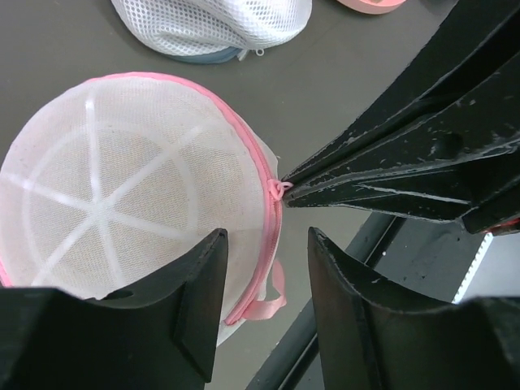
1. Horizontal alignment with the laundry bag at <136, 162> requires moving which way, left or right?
left
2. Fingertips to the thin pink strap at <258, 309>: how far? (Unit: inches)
1.3 inches
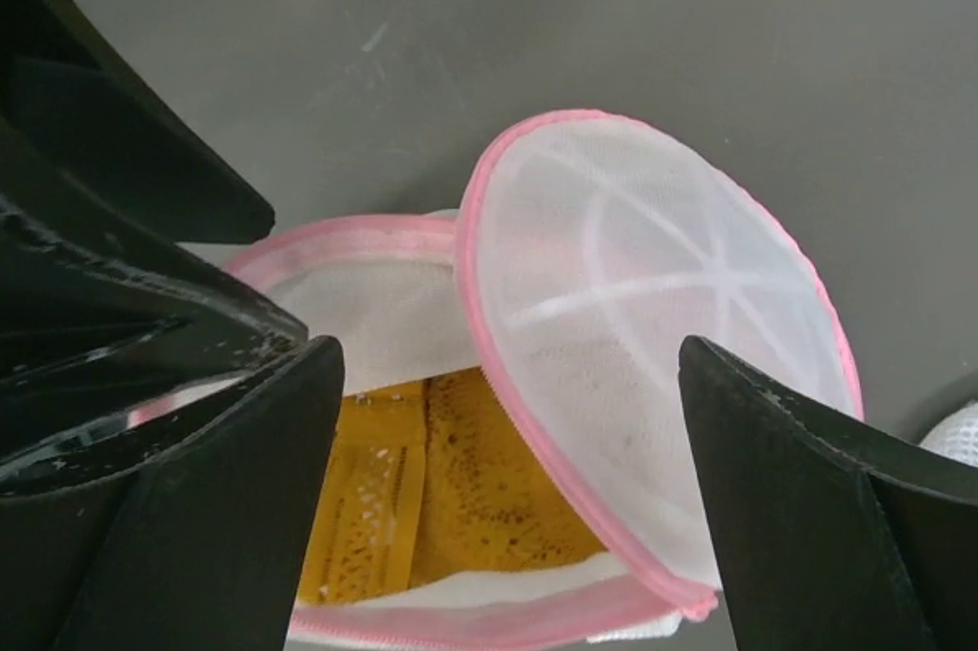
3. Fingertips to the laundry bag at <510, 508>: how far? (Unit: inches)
2.6 inches
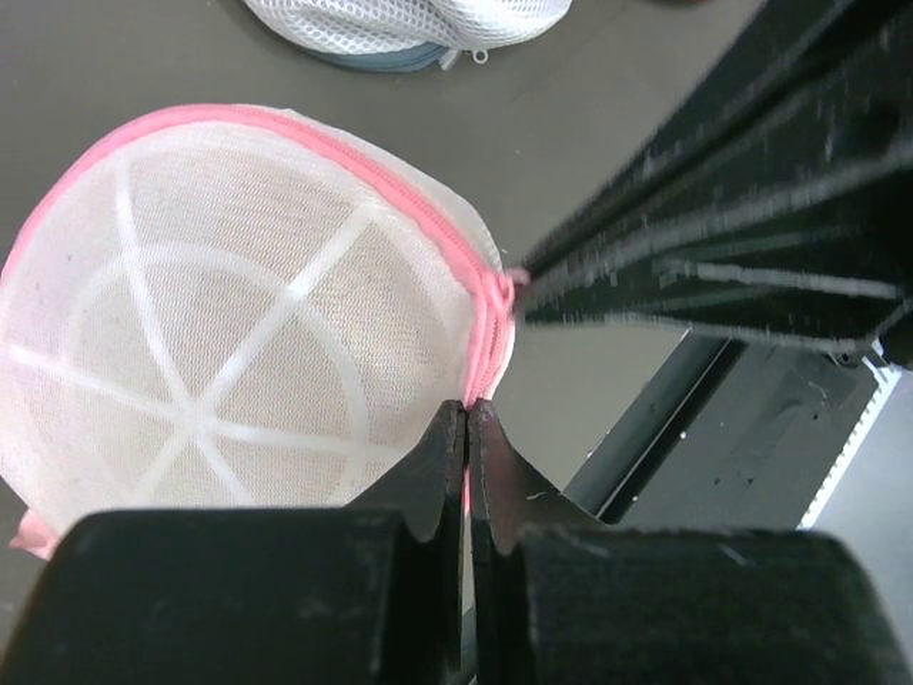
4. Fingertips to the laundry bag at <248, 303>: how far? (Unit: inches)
2.4 inches
